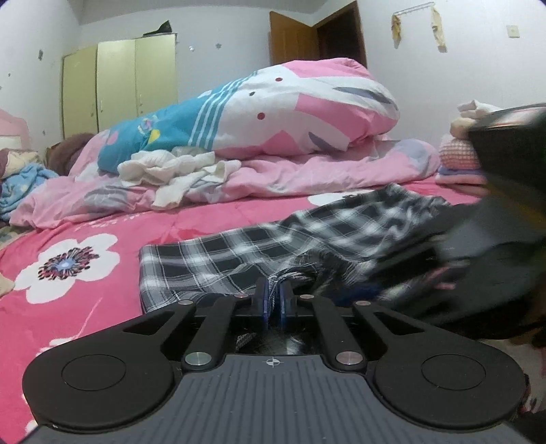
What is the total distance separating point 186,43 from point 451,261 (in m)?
2.828

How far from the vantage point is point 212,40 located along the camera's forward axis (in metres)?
2.105

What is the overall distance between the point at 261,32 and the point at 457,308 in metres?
3.083

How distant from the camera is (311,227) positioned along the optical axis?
38.6 cm

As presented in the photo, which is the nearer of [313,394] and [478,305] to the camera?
[313,394]

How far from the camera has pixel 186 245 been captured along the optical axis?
33.8cm

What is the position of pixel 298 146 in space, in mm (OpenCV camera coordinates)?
(74, -232, 742)

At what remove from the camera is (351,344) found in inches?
2.60

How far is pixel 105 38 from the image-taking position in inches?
62.78

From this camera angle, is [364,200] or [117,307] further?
[364,200]

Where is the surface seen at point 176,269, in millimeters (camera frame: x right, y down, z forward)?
(-110, 53, 271)

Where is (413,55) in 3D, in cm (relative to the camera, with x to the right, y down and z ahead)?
(107.8, -129.6, 143.3)

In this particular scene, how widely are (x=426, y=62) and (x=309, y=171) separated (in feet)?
5.379

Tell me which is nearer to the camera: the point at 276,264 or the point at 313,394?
the point at 313,394

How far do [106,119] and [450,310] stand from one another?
2245mm

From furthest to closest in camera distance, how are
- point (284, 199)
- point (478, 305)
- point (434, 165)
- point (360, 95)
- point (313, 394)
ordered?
point (434, 165)
point (360, 95)
point (284, 199)
point (478, 305)
point (313, 394)

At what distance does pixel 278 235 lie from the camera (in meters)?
0.376

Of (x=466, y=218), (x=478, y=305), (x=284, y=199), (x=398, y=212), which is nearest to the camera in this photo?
(x=478, y=305)

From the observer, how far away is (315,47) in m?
2.408

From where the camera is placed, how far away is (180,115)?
28.08 inches

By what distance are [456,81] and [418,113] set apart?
0.437 meters

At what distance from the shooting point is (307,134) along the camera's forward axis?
71.4 cm

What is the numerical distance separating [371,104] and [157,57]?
189.3 cm
